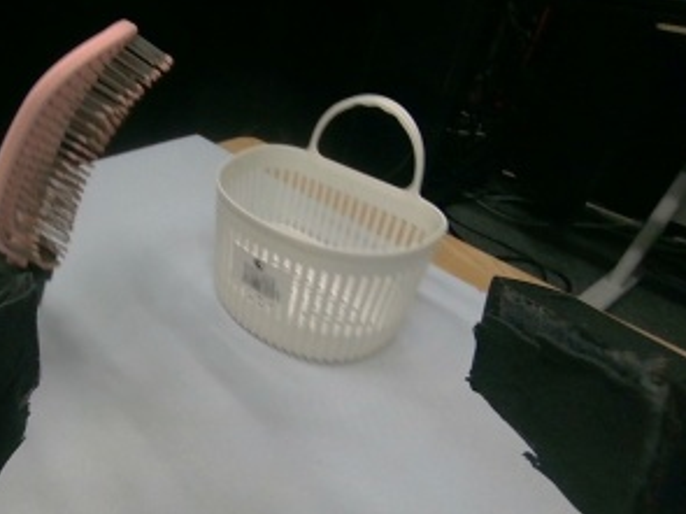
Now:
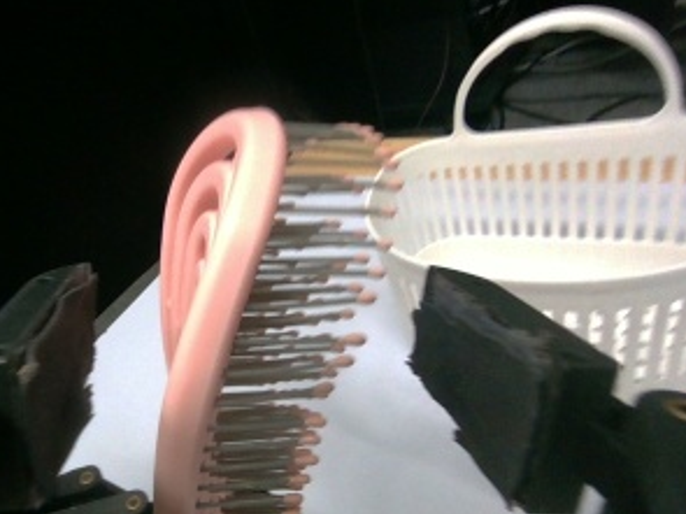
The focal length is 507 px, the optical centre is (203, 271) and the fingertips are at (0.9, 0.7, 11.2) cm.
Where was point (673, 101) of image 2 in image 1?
[416, 181]
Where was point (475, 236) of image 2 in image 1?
[288, 227]
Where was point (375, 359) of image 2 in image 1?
[188, 274]
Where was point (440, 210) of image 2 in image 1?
[274, 201]
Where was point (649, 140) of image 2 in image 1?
[389, 200]
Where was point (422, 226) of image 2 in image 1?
[263, 212]
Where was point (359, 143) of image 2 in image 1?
[148, 50]
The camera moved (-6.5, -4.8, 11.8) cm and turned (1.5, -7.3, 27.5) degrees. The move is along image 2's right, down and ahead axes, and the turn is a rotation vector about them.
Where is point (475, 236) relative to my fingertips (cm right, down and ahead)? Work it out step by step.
Same point in image 1: (288, 227)
Lens distortion: small
Corrected for the turn = (288, 227) rotated by (-1.5, 7.3, -27.5) degrees = (325, 188)
Shift in x = 325 - 475 = -150 px
Pixels from centre = 325 - 203 = 122 px
Depth = (focal length * move right - pixels from centre * move ahead) / shift = (507 * (-6.5) - 122 * 11.8) / (-150) = (-3295.5 - 1439.6) / (-150) = -4735.1 / (-150) = 31.6 cm
Right of the camera = (x - centre x) * depth / focal length = (475 - 203) * 31.6 / 507 = 17.0 cm
Down from the camera = (y - centre y) * depth / focal length = (236 - 271) * 31.6 / 507 = -2.2 cm
Offset = (right, down, depth) - fingertips = (17.0, -2.2, 31.6) - (0.9, 0.7, 11.2) = (16.1, -2.9, 20.4) cm
Between the fingers? no
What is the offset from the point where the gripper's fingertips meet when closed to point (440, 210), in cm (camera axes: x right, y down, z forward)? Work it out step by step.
Same point in image 1: (274, 201)
Lens distortion: small
Corrected for the turn = (274, 201) rotated by (-1.5, 7.3, -27.5) degrees = (300, 172)
Shift in x = 300 - 440 = -140 px
Pixels from centre = 300 - 203 = 97 px
Depth = (focal length * move right - pixels from centre * move ahead) / shift = (507 * (-6.5) - 97 * 11.8) / (-140) = (-3295.5 - 1144.6) / (-140) = -4440.1 / (-140) = 31.7 cm
Right of the camera = (x - centre x) * depth / focal length = (440 - 203) * 31.7 / 507 = 14.8 cm
Down from the camera = (y - centre y) * depth / focal length = (210 - 271) * 31.7 / 507 = -3.8 cm
Offset = (right, down, depth) - fingertips = (14.8, -3.8, 31.7) - (0.9, 0.7, 11.2) = (13.9, -4.5, 20.5) cm
Between the fingers? no
